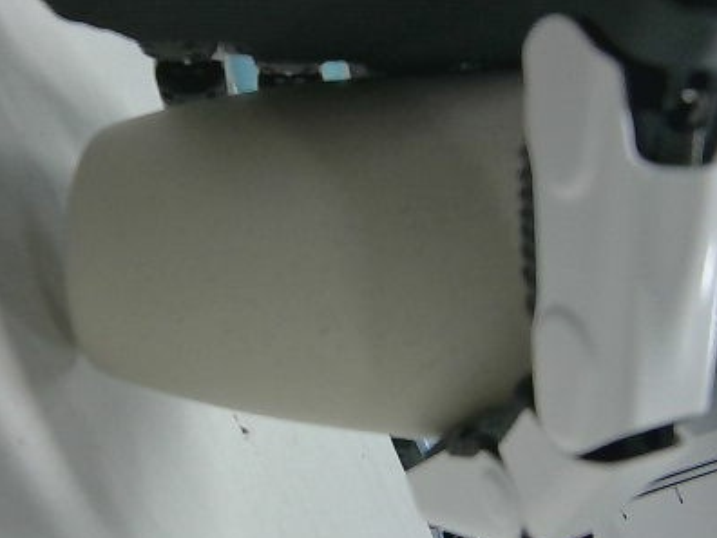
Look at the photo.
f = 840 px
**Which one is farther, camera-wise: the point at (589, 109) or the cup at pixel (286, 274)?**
the cup at pixel (286, 274)

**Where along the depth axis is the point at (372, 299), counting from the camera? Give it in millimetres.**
~120 millimetres

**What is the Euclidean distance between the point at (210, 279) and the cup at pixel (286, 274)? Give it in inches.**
~0.5 inches

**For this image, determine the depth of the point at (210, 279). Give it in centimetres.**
~13.0 centimetres

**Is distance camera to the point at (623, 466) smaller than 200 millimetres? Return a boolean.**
true

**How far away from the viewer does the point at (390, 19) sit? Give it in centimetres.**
~9.2 centimetres

